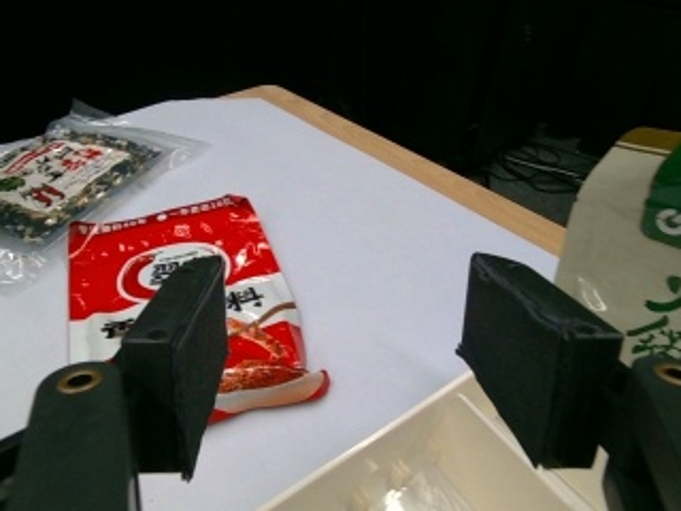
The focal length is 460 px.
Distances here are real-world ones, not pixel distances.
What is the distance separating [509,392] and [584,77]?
2.196 m

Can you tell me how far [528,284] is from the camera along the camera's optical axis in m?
0.087

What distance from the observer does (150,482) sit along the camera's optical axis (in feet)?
0.778

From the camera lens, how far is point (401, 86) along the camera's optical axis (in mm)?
1694

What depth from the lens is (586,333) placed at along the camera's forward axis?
7.0 cm

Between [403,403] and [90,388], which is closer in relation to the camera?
[90,388]

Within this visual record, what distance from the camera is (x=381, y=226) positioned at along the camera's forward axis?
1.392 feet

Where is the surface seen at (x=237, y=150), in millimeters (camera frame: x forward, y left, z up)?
(523, 119, 121)

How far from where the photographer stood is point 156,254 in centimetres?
36.4

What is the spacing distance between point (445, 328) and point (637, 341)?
13.0 cm

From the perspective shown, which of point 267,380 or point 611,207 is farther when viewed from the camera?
point 267,380

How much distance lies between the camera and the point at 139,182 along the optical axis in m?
0.450

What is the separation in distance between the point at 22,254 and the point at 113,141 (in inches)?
7.45

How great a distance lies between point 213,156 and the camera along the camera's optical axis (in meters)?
0.509

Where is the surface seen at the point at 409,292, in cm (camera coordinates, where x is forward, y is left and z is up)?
(36.2, -5.2, -2.9)

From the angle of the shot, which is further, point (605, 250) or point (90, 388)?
point (605, 250)

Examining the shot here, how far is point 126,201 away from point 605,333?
1.436 ft
